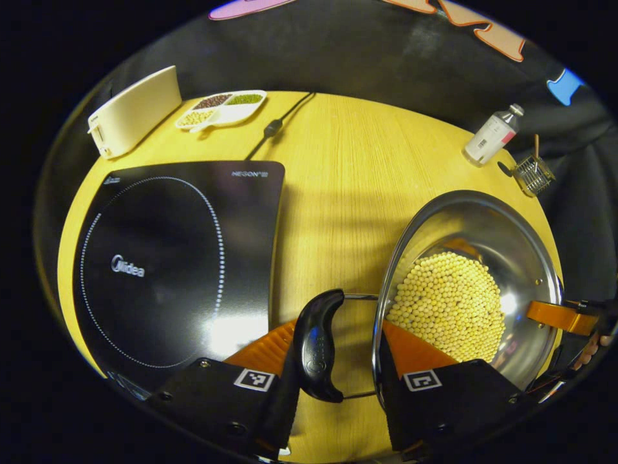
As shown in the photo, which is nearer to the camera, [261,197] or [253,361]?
[253,361]

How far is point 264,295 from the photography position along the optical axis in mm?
128

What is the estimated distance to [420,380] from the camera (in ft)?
0.16

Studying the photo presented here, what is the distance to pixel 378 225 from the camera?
21.2cm

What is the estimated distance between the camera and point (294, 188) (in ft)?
0.74

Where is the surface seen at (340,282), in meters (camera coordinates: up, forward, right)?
(-0.053, 0.182, 0.028)

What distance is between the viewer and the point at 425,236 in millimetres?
155

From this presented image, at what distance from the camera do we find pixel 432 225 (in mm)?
145

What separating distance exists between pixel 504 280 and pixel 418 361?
0.20 metres

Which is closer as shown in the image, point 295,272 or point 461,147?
point 295,272

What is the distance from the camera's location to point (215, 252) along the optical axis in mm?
135

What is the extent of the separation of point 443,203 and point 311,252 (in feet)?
0.41

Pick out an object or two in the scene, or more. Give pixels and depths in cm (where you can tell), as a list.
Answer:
- black induction cooktop (173,264): 12.9 cm
- steel pot (476,225): 14.9 cm
- black handle (318,345): 9.4 cm
- white box (134,111)
- black cable (276,122)
- round wooden table (340,167): 24.4 cm

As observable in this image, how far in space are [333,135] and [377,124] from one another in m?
0.10

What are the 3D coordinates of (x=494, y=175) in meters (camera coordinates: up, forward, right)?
(0.139, 0.277, 0.370)

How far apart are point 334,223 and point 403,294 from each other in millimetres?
104

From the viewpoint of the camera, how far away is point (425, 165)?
26.1cm
